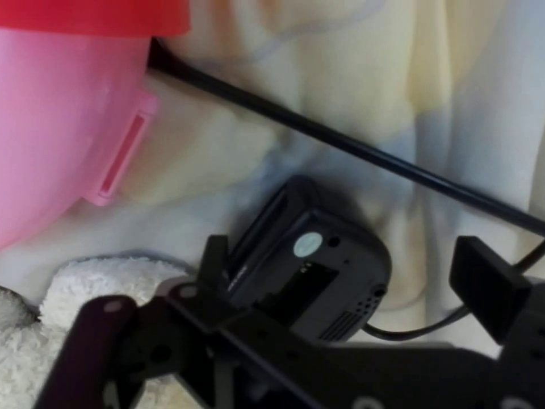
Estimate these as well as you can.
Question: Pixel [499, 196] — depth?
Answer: 17.7 centimetres

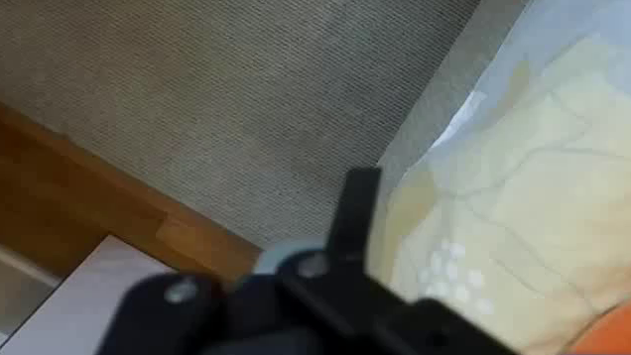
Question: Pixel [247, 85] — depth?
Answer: 124.0 centimetres

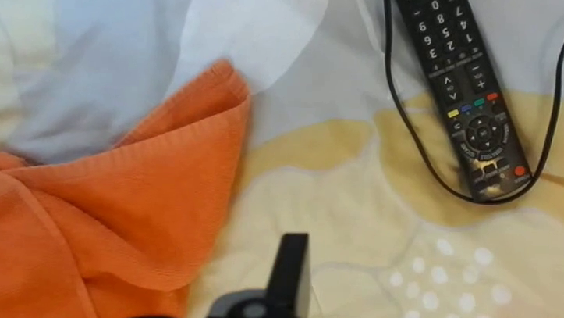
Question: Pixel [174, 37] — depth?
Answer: 45.2 centimetres

